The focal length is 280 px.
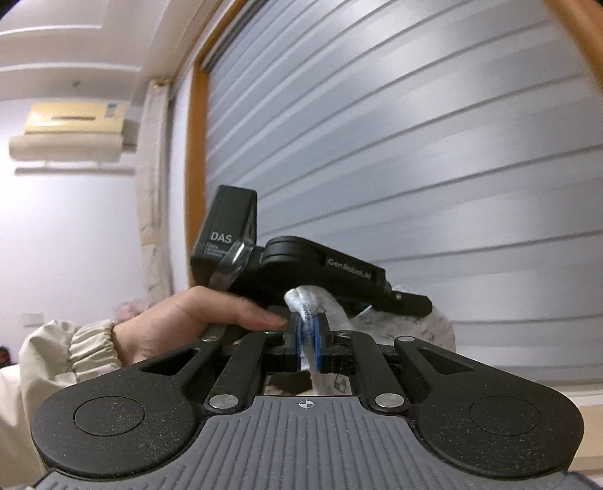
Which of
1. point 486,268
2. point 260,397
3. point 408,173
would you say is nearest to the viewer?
point 260,397

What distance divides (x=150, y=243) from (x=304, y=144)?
1.079 metres

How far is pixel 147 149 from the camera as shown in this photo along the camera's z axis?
1.294m

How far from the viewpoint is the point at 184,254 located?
1.179 meters

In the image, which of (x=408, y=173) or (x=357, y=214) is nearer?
(x=408, y=173)

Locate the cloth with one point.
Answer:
(399,331)

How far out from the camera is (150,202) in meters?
1.310

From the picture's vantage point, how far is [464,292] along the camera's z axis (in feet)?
1.269

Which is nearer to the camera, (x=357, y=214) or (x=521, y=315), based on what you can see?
(x=521, y=315)

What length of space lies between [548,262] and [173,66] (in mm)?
1794

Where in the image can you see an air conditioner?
[71, 132]

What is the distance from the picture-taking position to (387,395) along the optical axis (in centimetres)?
6.3

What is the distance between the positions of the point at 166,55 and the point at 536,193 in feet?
5.608

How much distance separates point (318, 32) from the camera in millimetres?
562

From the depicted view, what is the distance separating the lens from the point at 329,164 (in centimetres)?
56.9

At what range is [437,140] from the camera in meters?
0.397

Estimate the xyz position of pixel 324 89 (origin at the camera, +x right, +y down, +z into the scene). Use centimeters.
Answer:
(3.3, -37.8, 56.7)

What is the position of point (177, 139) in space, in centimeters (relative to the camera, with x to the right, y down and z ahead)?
(-64.3, -56.7, 119.6)

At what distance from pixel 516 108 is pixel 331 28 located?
1.589 ft
